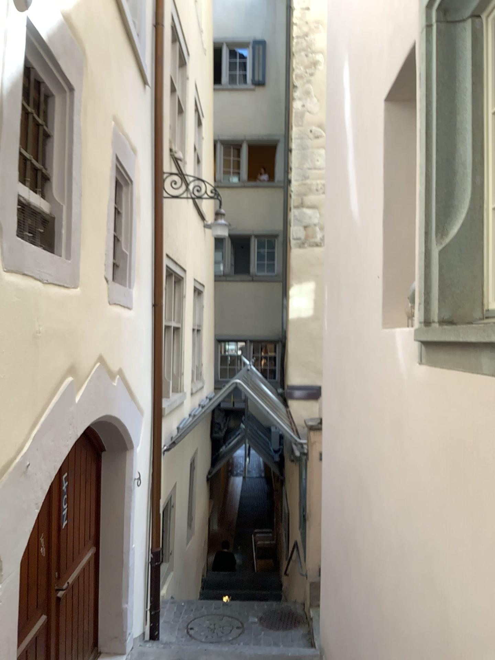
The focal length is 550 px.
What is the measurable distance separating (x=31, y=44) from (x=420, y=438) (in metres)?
2.42

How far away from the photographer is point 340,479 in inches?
160

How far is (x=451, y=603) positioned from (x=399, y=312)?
130 cm

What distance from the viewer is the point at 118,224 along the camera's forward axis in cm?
409

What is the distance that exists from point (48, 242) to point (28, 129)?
0.52 meters

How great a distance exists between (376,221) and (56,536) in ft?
9.25

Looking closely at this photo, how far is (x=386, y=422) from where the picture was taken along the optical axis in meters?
2.73

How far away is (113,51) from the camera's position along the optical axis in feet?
12.6

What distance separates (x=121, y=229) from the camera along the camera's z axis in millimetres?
4152

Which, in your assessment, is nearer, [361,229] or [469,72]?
[469,72]

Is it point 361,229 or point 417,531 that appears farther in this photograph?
point 361,229

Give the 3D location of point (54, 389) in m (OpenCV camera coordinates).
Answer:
(-0.96, 0.30, 2.74)

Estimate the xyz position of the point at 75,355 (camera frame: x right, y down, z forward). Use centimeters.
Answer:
(-97, 15, 308)

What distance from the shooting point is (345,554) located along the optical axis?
3811 mm

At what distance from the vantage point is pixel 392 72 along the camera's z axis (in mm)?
2682

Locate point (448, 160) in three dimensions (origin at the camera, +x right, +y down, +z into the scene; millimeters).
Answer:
(774, -651, 2145)

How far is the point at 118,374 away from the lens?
161 inches

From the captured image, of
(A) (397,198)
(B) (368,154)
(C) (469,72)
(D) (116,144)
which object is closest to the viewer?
(C) (469,72)

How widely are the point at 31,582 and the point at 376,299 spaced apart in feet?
8.57

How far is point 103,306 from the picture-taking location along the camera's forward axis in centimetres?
369

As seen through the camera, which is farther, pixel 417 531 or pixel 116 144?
pixel 116 144

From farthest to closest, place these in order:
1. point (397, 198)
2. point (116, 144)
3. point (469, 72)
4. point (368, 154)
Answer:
point (116, 144) → point (368, 154) → point (397, 198) → point (469, 72)

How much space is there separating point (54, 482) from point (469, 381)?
2677 mm
